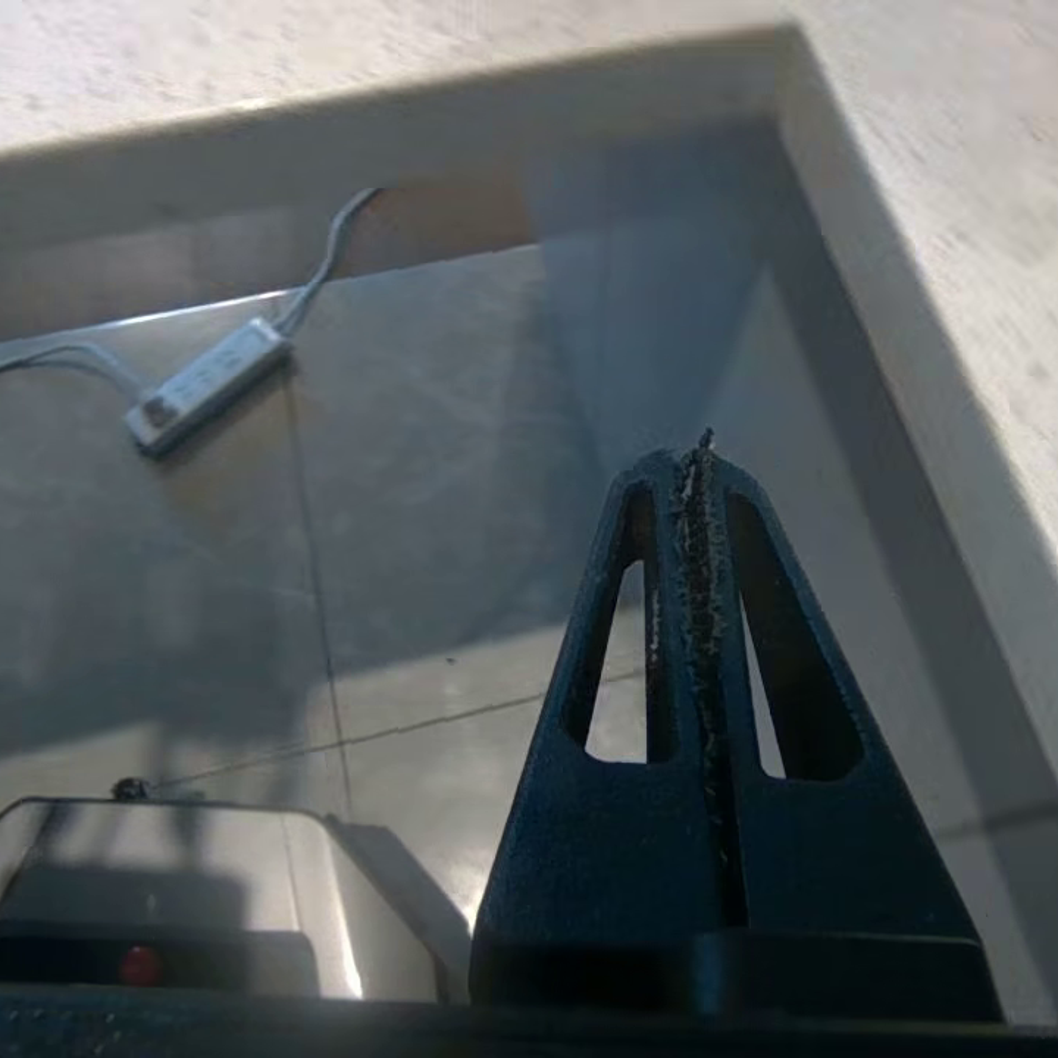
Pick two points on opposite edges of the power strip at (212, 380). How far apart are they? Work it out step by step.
Actual size ≈ 20.2 cm
Endpoints: (135, 439), (279, 331)
Size in pixels = √((279 − 135)² + (439 − 331)²) = 180 px
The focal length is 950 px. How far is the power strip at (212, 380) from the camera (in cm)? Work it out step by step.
Distance from the camera = focal length × actual size ÷ size in pixels = 950 × 20.2 ÷ 180 = 106.6 cm
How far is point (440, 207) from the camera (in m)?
1.238
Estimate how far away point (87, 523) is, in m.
1.046
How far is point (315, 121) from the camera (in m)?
0.266
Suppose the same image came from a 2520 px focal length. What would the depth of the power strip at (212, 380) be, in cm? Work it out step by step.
Distance from the camera = focal length × actual size ÷ size in pixels = 2520 × 20.2 ÷ 180 = 282.8 cm
